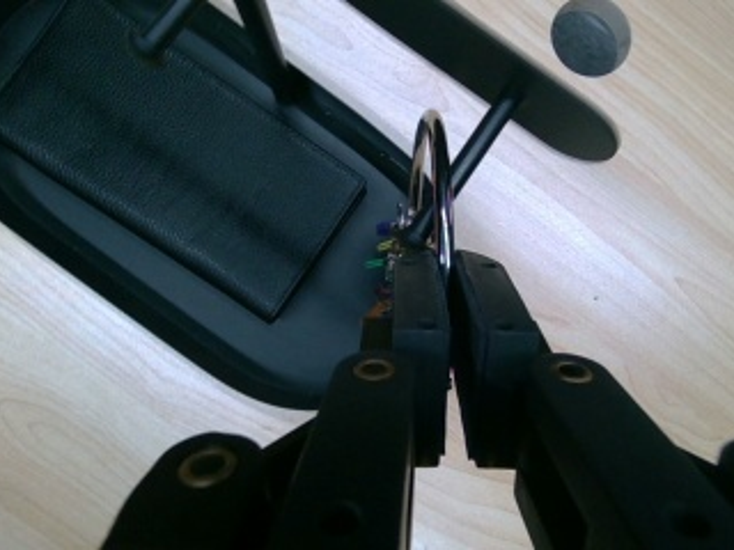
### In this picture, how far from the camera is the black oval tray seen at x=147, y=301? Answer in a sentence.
The camera is 29.1 cm from the black oval tray seen at x=147, y=301.

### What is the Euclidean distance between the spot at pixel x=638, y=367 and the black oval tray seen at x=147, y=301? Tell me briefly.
Looks like 29.2 cm.

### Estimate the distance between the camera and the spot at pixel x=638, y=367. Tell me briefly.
29.2 cm.

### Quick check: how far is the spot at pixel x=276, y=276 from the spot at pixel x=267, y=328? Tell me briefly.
Estimated: 3.2 cm.

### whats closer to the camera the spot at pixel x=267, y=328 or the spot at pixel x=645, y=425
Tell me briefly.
Closer: the spot at pixel x=645, y=425

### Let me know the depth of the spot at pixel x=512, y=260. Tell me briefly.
29.3 cm or so.

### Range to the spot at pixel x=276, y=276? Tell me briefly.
28.2 cm from the camera.

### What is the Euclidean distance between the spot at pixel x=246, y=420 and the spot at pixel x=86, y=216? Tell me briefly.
Close to 14.6 cm.

